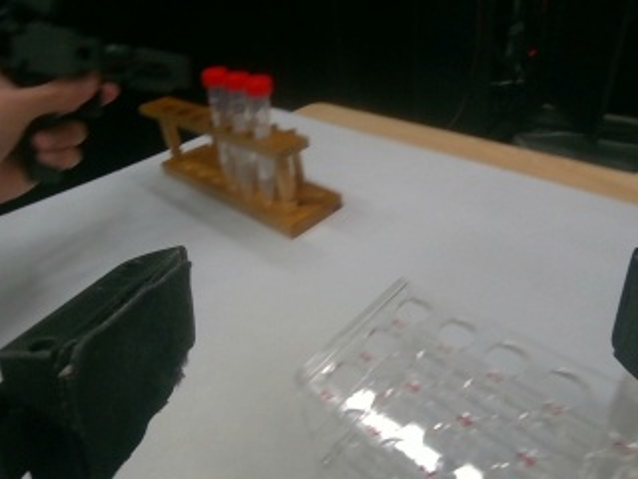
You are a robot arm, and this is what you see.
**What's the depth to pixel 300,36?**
Its depth is about 60.3 inches.

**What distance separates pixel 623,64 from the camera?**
Close to 69.3 inches.

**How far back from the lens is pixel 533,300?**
About 11.4 inches from the camera.

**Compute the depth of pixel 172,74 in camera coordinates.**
The depth is 13.7 inches.

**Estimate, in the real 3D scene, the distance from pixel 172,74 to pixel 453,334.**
Best guess: 11.4 inches.

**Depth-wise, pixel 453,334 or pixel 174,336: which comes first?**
Going with pixel 174,336.

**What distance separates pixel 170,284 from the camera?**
Close to 3.1 inches.

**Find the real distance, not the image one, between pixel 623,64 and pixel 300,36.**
Close to 55.3 inches.

